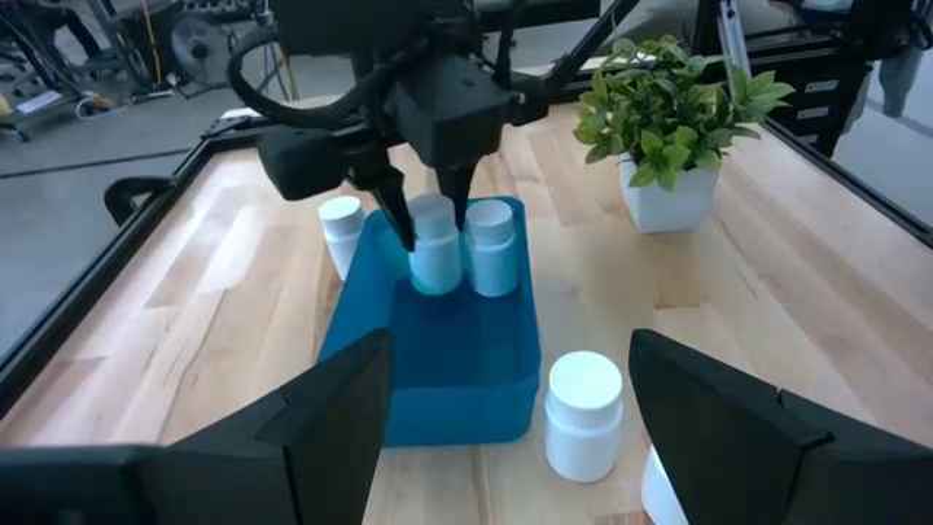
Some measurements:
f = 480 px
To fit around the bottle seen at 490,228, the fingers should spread 3.5 cm.
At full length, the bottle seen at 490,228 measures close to 7.9 cm.
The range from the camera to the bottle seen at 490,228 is 34.6 cm.
